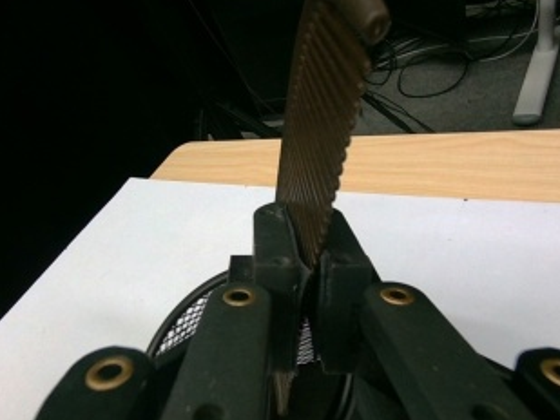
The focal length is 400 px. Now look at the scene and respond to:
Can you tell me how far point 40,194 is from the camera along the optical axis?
102.8 cm

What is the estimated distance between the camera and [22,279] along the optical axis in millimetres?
988

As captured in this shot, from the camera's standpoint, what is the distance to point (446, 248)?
0.255 metres

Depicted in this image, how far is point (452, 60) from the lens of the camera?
61.27 inches

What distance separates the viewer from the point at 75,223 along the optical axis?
111.4 centimetres

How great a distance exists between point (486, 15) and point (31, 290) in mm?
1890

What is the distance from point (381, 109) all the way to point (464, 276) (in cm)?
134.5

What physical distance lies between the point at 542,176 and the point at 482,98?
1.208 metres

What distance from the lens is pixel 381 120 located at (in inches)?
57.95

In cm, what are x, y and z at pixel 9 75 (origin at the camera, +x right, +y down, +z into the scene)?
(-68.1, -34.1, 95.4)

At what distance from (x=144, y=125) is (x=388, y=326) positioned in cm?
138.5

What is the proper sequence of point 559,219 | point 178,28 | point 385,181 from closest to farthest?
point 559,219 < point 385,181 < point 178,28

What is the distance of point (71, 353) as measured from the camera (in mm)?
321

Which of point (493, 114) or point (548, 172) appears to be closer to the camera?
point (548, 172)

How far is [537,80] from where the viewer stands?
4.068ft

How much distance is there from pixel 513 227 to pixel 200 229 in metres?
0.252

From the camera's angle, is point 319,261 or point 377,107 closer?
point 319,261

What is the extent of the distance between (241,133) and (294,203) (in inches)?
59.69

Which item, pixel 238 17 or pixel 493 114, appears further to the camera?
pixel 238 17

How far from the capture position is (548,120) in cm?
116.4

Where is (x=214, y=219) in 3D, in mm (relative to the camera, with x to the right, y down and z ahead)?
(-63, 9, 373)

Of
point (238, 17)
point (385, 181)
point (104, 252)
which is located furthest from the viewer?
point (238, 17)

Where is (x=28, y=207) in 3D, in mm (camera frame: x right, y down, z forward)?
(-663, -7, 999)
